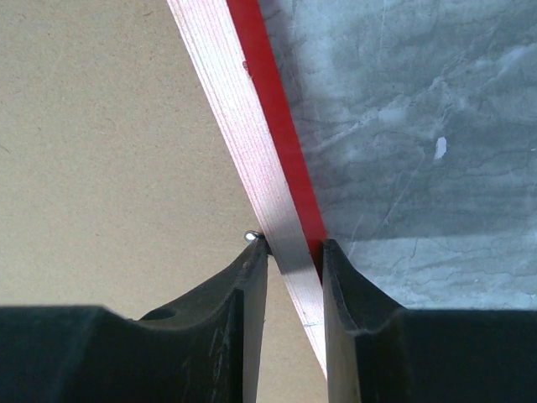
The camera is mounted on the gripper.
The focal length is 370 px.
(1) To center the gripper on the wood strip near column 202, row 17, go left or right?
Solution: Going by the photo, left.
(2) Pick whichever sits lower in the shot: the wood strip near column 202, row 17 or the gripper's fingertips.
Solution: The gripper's fingertips are lower in the shot.
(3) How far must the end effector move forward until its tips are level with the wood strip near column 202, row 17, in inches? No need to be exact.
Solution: Around 1 in forward.
